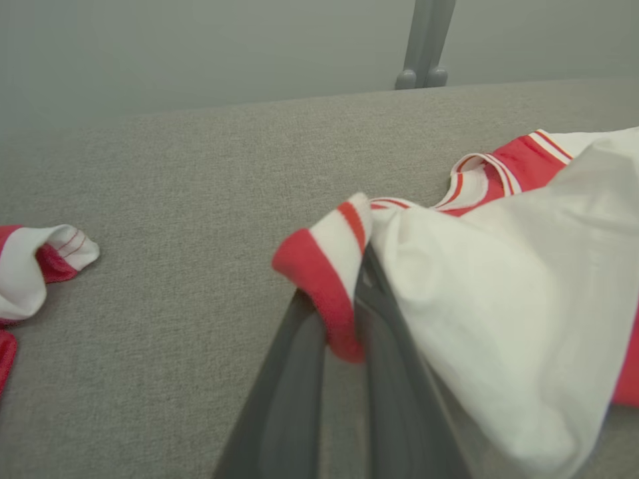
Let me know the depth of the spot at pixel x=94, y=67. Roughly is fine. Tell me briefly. Roughly 50 centimetres from the viewpoint.
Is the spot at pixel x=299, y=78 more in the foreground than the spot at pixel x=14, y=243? No
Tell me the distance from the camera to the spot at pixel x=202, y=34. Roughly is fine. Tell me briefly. It's 49 centimetres away.
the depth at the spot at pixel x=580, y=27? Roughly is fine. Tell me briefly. 58 centimetres.
